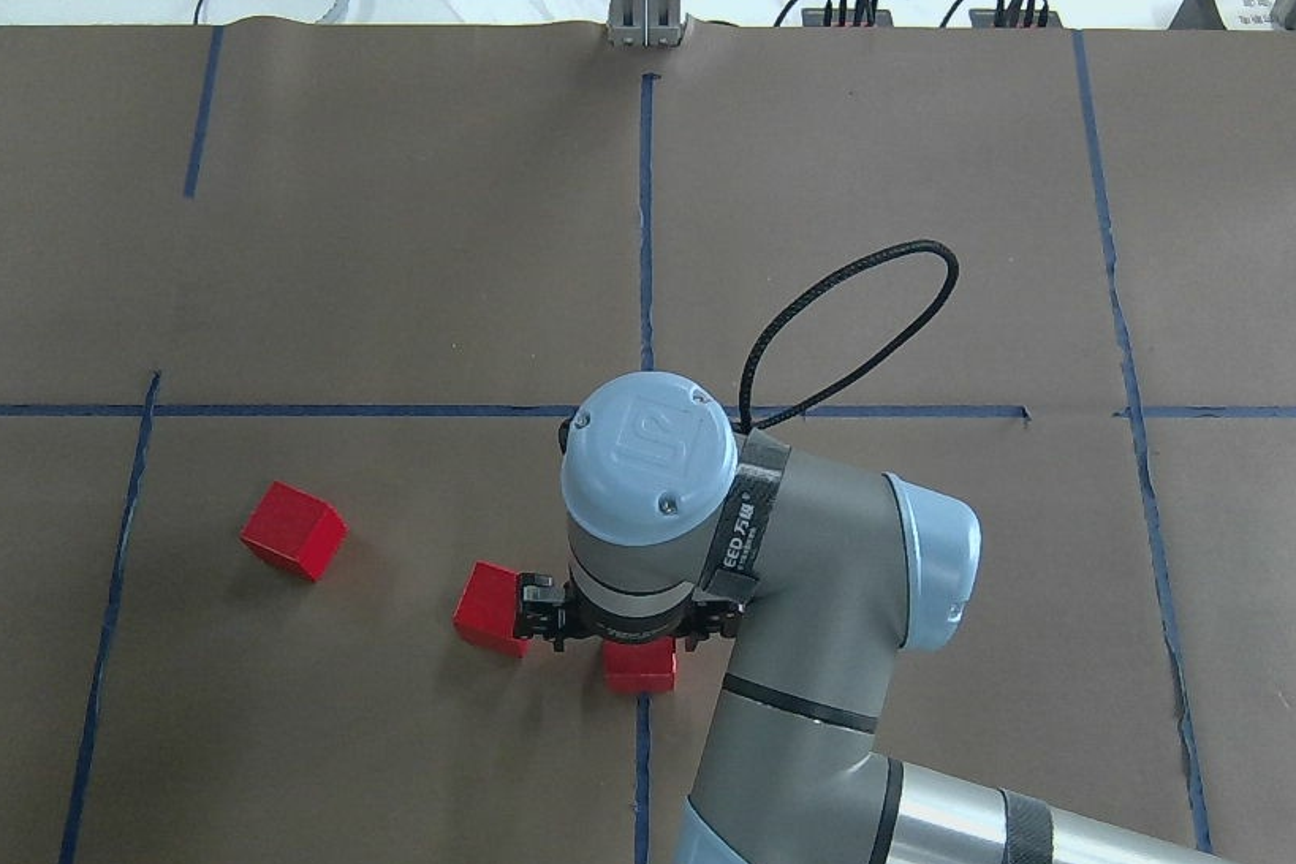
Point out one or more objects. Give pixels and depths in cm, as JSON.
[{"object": "aluminium frame post", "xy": [643, 10], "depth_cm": 99.0}]
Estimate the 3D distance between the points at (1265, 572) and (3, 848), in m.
0.95
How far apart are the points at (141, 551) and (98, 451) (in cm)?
10.2
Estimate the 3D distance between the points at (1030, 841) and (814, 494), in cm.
17.8
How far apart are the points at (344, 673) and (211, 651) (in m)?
0.10
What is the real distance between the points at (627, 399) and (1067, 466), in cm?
52.4
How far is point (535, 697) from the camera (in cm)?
81.6
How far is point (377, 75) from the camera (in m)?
1.02
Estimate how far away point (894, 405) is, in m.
0.90
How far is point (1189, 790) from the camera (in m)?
0.79
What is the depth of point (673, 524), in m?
0.48
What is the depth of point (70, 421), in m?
0.89
